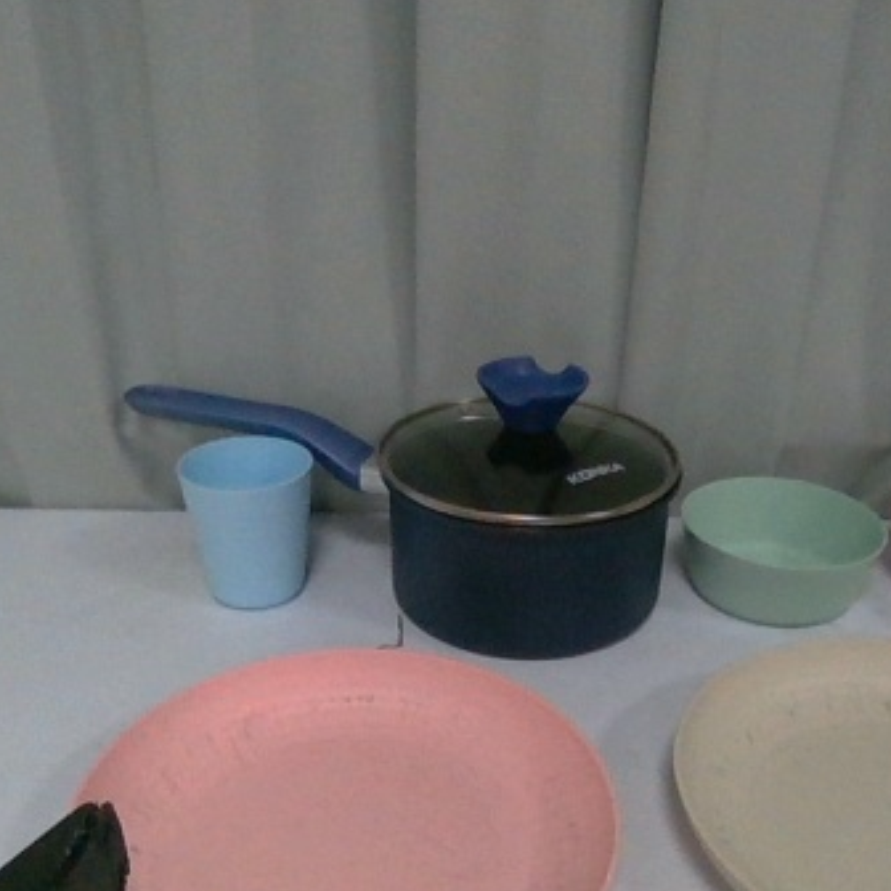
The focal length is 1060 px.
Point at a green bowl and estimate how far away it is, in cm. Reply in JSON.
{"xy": [812, 547], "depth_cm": 66.3}
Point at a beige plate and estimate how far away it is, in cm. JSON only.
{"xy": [847, 772], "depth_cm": 49.0}
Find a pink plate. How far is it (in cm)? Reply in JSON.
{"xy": [375, 833], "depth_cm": 46.0}
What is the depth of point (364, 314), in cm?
63.1
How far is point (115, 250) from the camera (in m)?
0.61
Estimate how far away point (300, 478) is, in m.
0.59
